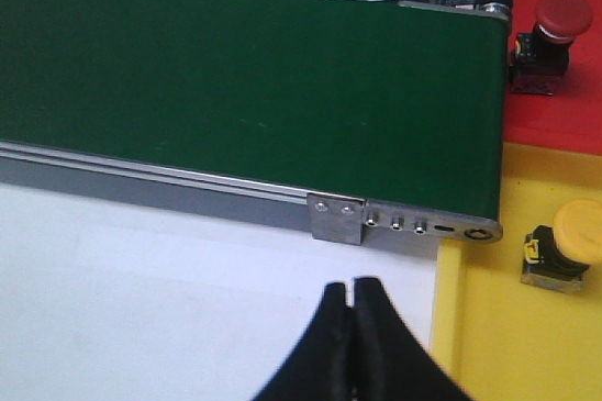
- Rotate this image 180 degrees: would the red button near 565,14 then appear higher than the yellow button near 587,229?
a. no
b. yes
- a.
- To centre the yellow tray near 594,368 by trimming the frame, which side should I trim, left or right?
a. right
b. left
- b.
